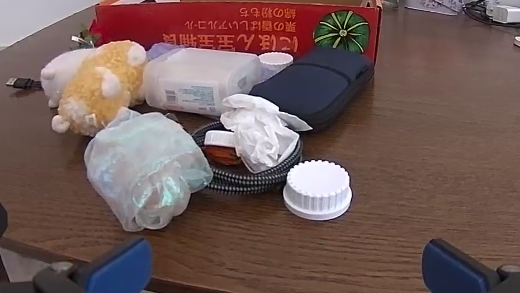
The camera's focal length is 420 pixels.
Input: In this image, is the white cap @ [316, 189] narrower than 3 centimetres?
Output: No.
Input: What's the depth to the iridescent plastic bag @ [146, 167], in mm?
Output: About 208 millimetres.
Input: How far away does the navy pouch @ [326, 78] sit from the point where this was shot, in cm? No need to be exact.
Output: About 35 centimetres.
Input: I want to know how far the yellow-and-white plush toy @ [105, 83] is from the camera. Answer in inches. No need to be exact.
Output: About 12 inches.
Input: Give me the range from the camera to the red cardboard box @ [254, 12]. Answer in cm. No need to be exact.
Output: About 43 centimetres.
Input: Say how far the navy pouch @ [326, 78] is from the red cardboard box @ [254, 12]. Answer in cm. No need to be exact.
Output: About 13 centimetres.
